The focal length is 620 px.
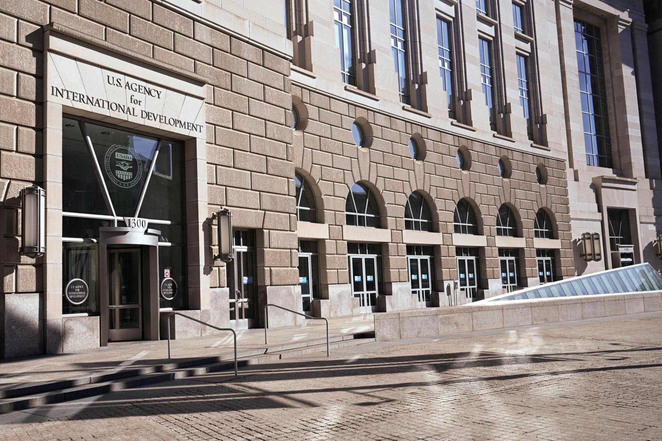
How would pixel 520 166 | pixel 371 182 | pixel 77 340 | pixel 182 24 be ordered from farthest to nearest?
pixel 520 166 → pixel 371 182 → pixel 182 24 → pixel 77 340

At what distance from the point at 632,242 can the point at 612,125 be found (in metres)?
9.21

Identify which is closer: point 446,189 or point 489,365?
point 489,365

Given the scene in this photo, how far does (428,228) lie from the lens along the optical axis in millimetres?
31203

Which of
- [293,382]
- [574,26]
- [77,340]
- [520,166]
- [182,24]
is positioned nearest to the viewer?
[293,382]

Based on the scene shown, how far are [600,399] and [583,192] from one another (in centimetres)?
3752

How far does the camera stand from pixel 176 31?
18.1 m

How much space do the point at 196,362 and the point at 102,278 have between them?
464 cm

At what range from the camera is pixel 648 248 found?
153ft

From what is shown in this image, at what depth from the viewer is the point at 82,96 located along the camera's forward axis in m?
15.4

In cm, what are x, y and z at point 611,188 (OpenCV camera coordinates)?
(2036, -229, 4459)

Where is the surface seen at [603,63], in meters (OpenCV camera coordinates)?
(21.49, -12.40, 48.56)

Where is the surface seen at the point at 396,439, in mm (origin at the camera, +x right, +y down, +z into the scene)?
(693, 2311, 6488)

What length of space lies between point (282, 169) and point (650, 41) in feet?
144

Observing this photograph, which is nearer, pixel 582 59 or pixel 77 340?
pixel 77 340

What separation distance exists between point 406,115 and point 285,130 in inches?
403

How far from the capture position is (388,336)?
54.8ft

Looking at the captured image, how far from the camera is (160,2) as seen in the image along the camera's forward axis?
57.8ft

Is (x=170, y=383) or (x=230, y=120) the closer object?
(x=170, y=383)

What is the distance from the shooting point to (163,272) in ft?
58.0

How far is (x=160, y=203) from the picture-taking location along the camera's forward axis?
17.8 metres

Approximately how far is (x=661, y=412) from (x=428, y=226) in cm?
2406

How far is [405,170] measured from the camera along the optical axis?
29.7 meters
